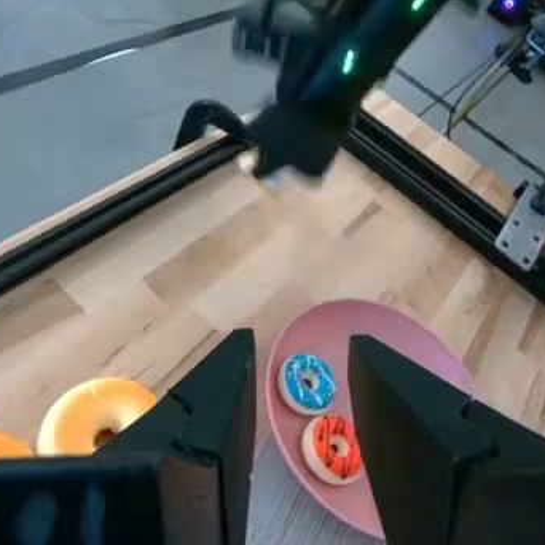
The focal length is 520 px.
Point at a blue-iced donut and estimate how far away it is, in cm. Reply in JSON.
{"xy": [306, 376], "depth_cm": 40.9}
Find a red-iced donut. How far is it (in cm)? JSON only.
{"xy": [330, 450], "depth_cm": 37.2}
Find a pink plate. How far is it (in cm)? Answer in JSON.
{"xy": [319, 330], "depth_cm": 44.1}
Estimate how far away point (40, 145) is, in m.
1.646
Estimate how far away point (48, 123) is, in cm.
171.7
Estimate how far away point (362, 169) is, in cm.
63.8
